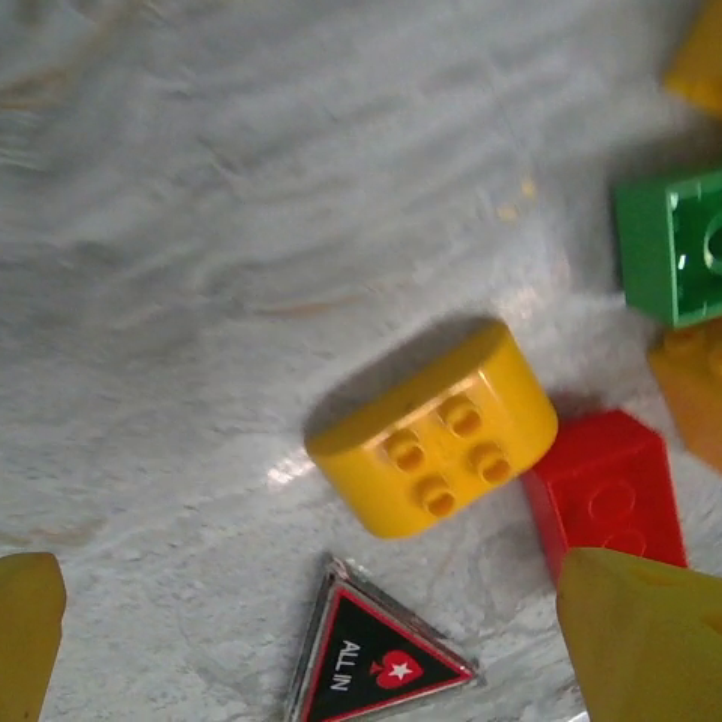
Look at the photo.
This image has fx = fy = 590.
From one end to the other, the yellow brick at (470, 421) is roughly 5.8 cm.
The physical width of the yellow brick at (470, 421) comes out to 3.4 cm.
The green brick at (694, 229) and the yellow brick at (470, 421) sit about 6.7 cm from each other.
